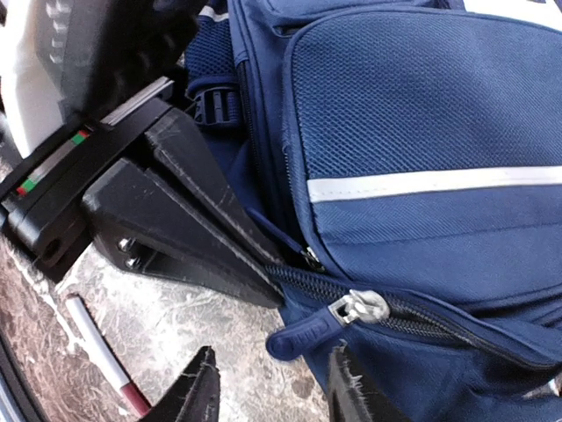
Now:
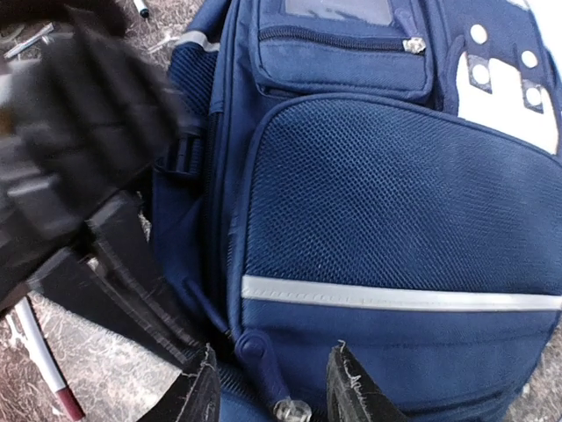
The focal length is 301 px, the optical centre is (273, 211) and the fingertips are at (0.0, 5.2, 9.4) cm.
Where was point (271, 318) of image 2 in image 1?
[346, 218]
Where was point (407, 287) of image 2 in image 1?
[473, 167]
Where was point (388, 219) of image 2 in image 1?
[436, 105]
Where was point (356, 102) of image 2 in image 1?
[370, 13]
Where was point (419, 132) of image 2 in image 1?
[436, 27]
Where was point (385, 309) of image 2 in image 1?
[457, 190]
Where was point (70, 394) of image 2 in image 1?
[135, 389]
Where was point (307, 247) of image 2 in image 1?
[365, 143]
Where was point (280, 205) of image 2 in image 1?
[327, 109]
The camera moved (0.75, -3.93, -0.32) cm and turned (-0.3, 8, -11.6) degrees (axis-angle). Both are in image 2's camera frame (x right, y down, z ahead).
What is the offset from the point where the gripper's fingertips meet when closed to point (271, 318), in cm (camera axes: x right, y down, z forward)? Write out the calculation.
Same point in image 1: (346, 218)
Lens distortion: small
Corrected for the turn = (346, 218) rotated by (0.3, -8, 11.6) degrees = (300, 226)
Parallax in y = 226 − 318 = -92 px
Pixels from centre = 226 − 211 = 15 px
Depth = (focal length × move down − pixels from centre × move ahead) ÷ parallax = (301 × (-3.93) − 15 × (-0.32)) ÷ (-92) = (-1182.93 − (-4.8)) ÷ (-92) = -1178.13 ÷ (-92) = 12.8 cm
Right of the camera ≈ -0.1 cm
Down from the camera ≈ 4.8 cm
From the fingertips = (right, down, depth) − fingertips = (-0.1, 4.8, 12.8) − (0.0, 5.2, 9.4) = (-0.1, -0.4, 3.4) cm
Between the fingers? no
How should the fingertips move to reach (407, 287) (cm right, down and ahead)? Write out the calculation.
Same point in image 1: (473, 167)
Lens distortion: too large to triangulate
Depth ≈ 12.9 cm
Right of the camera ≈ 6.3 cm
Down from the camera ≈ 3.6 cm
From the fingertips = (right, down, depth) − fingertips = (6.3, 3.6, 12.9) − (0.0, 5.2, 9.4) = (6.3, -1.6, 3.5) cm
Between the fingers? no
